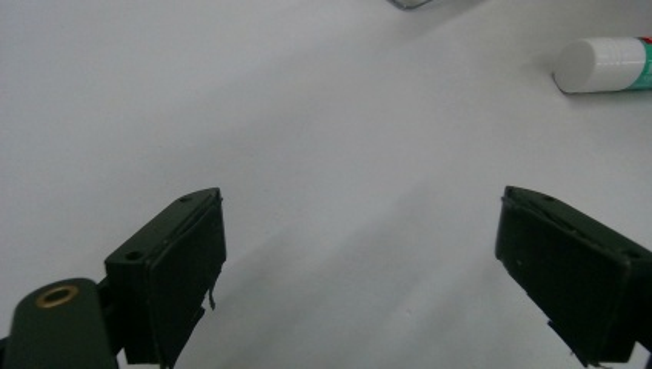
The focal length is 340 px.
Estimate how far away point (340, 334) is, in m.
0.11
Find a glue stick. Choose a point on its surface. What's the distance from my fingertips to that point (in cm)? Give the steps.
Where the fingertips would meet: pixel (354, 206), depth ~ 11.4 cm
Glue stick: pixel (603, 65), depth ~ 15.5 cm
Ahead = object depth - fingertip depth = 15.5 - 11.4 = 4.1 cm
Right of the fingertips ~ 12.0 cm
Down from the fingertips ~ -6.3 cm
Distance = sqrt(ahead**2 + right**2 + down**2) = sqrt(4.1**2 + 12.0**2 + (-6.3)**2) = 14.2 cm
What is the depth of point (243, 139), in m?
0.15
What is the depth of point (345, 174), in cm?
14.1
